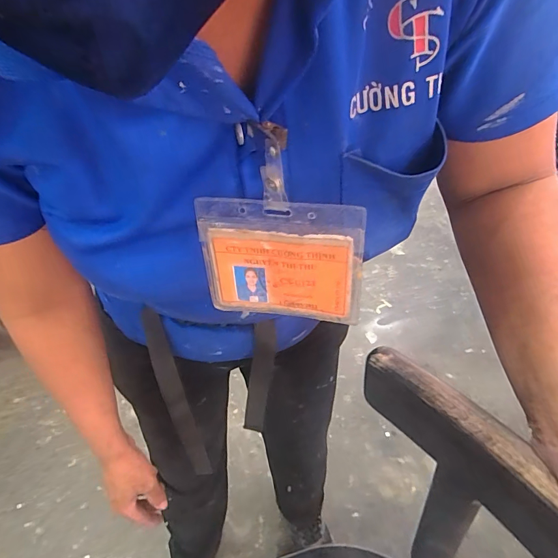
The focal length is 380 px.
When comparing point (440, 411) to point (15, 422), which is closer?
point (440, 411)

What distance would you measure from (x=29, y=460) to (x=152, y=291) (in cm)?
122.3

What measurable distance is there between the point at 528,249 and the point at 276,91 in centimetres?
20.9

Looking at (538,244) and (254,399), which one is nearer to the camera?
(538,244)

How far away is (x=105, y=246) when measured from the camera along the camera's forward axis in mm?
242

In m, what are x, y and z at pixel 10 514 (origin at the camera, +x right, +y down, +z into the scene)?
(-0.729, 0.639, 1.040)

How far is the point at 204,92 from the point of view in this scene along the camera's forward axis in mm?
184

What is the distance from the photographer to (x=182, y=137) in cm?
19.8

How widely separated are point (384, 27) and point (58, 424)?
141.9 cm

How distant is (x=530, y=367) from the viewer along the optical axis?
0.242m

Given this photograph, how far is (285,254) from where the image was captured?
23.5cm

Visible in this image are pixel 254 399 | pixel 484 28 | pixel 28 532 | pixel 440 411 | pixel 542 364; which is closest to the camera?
pixel 484 28

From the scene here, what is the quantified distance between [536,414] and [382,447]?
1.017 meters

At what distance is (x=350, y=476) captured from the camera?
3.511 ft

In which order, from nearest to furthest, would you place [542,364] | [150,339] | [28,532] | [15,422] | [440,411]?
[542,364] → [440,411] → [150,339] → [28,532] → [15,422]

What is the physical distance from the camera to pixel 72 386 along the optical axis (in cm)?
38.2

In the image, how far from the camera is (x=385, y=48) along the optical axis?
0.197 metres

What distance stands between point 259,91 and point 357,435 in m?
1.182

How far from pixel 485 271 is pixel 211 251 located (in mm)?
215

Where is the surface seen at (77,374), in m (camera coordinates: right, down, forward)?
(-0.200, 0.095, 0.381)

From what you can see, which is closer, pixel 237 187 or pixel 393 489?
pixel 237 187

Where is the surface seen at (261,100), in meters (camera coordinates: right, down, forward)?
(-0.009, -0.091, 0.195)

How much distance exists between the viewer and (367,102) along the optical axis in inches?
8.36
